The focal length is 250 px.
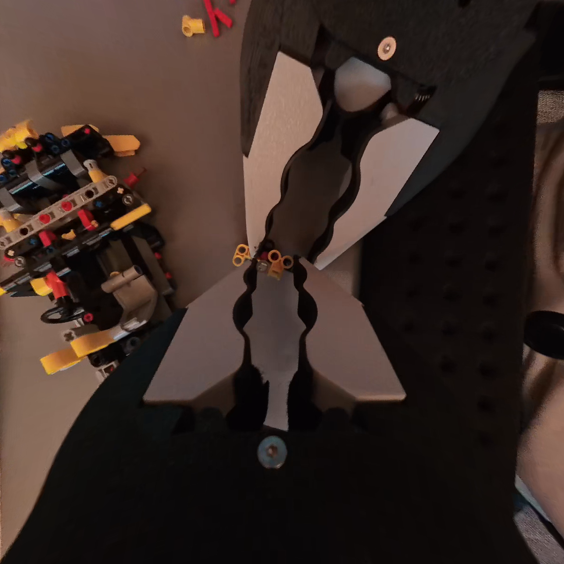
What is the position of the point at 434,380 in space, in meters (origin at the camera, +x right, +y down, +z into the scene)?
(0.042, 0.027, 0.069)

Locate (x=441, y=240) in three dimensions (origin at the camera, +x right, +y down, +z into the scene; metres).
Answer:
(0.100, -0.026, 0.156)

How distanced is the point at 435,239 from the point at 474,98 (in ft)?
0.259

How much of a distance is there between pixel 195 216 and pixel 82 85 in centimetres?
13.3

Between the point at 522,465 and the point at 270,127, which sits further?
the point at 522,465

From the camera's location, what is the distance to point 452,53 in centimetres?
8.4

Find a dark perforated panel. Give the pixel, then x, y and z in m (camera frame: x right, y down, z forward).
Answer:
(445, 305), at (0.101, 0.015, 0.154)

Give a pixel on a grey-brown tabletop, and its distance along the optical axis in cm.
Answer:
(182, 121), 18.0 cm

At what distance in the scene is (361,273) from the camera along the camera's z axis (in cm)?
17.6

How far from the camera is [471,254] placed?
0.509 ft

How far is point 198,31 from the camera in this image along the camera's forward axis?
178 millimetres

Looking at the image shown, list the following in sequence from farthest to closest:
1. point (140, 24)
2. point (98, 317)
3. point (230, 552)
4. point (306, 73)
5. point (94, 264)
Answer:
point (140, 24) → point (94, 264) → point (98, 317) → point (306, 73) → point (230, 552)

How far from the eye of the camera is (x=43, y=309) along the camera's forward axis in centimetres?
17.7

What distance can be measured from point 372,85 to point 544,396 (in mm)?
237

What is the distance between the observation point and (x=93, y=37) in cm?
18.2

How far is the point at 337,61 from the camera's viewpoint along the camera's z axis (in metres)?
0.091

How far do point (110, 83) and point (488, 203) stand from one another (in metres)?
0.278

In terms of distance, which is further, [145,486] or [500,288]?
[500,288]

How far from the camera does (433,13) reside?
79 mm

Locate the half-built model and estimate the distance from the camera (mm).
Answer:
(71, 241), 136 mm
